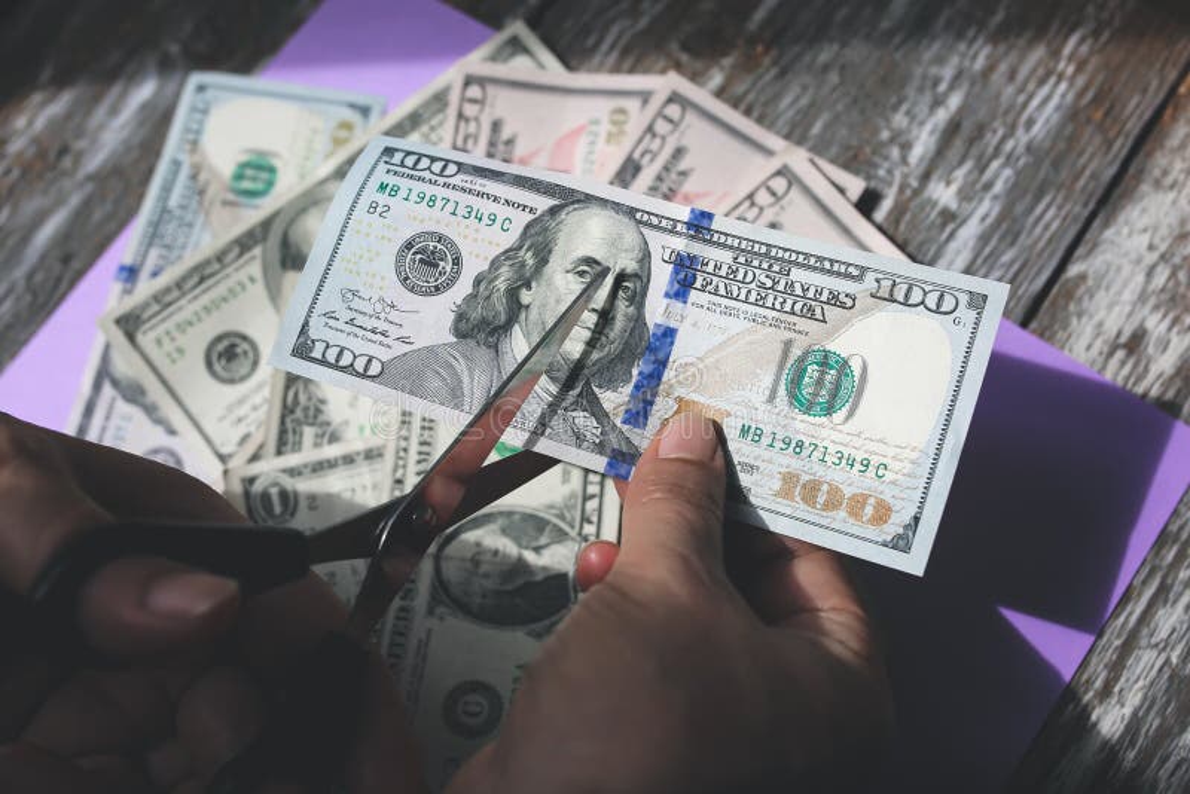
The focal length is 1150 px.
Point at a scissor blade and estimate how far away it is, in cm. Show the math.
Position in the image: (455, 472)
Edges: (348, 629), (604, 266)
Apparent size = √((604 − 348)² + (629 − 266)²) = 444 px
Real size ≈ 9.6 cm
Distance from the camera = focal length × real size / apparent size = 1150 × 9.6 / 444 = 24.9 cm
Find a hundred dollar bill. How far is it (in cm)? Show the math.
Position in the image: (653, 341)
Edges: (314, 246), (969, 418)
Apparent size = √((969 − 314)² + (418 − 246)²) = 677 px
Real size ≈ 15.8 cm
Distance from the camera = focal length × real size / apparent size = 1150 × 15.8 / 677 = 26.8 cm
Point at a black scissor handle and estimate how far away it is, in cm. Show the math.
Position in the image: (170, 543)
Edges: (30, 588), (304, 540)
Apparent size = √((304 − 30)² + (588 − 540)²) = 278 px
Real size ≈ 5.1 cm
Distance from the camera = focal length × real size / apparent size = 1150 × 5.1 / 278 = 21.1 cm
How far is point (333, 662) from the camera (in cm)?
22.4
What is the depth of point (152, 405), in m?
0.33
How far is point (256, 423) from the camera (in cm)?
32.3
